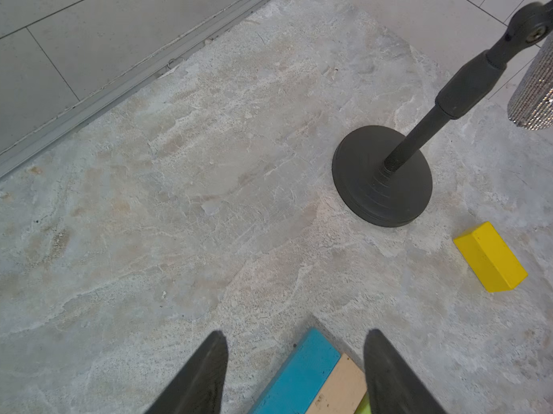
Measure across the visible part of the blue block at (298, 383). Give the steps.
Real span: about 3.1 cm
Opposite edges: (279, 369), (315, 395)
Span in the image = sqrt((315 - 279)^2 + (395 - 369)^2) = 44 px
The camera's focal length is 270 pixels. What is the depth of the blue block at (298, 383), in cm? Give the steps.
Depth = focal length * real span / span in the image = 270 * 3.1 / 44 = 19.0 cm
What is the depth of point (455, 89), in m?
0.181
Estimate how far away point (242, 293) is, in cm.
22.5
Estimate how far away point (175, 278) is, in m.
0.219
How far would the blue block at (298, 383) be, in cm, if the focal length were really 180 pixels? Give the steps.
Depth = focal length * real span / span in the image = 180 * 3.1 / 44 = 12.7 cm
